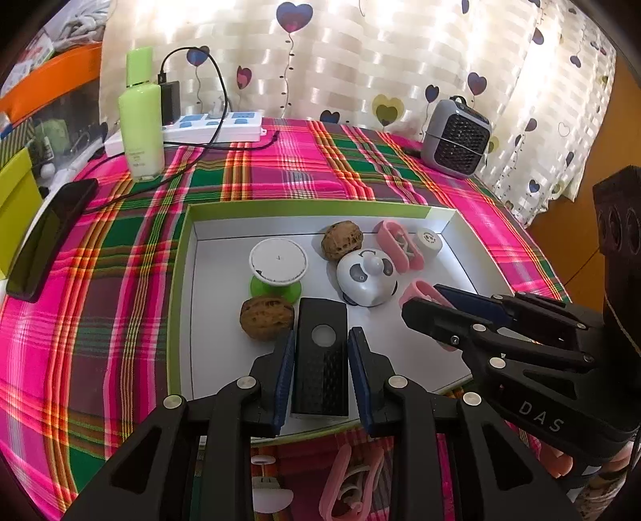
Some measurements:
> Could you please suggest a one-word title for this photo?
Tabletop
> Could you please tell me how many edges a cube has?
Twelve edges
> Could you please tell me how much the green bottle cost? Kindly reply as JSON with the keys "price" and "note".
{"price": null, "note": "The photo doesn't show what the bottle cost, so I can't tell."}
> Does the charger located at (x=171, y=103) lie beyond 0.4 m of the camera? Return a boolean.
false
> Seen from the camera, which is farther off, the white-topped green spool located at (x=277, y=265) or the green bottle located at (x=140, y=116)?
the green bottle
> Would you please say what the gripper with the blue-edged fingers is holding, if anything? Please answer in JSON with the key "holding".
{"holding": null}
